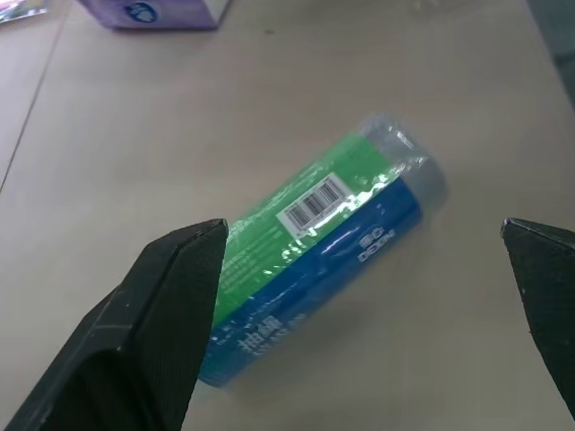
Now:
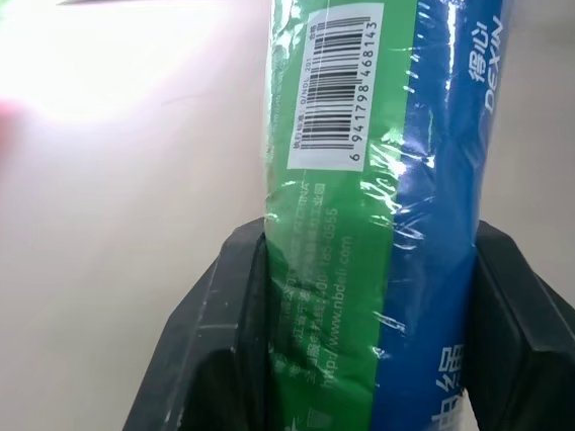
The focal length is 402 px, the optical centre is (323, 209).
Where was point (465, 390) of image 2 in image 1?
on the gripper
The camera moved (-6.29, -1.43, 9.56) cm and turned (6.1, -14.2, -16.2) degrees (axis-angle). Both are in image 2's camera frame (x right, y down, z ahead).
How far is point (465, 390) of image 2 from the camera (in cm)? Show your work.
Same point in image 1: it moves with the camera, so can't triangulate
Depth ≈ 7.6 cm
